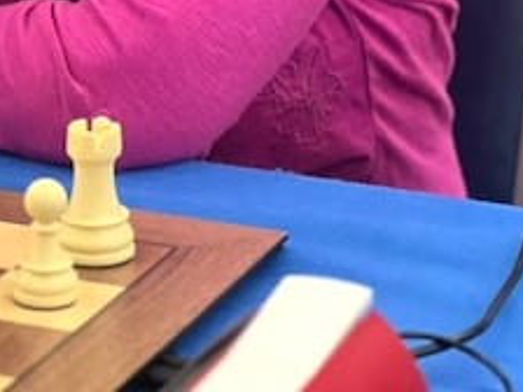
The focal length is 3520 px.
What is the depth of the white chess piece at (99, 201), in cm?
127.0
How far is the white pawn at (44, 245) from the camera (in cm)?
121.2
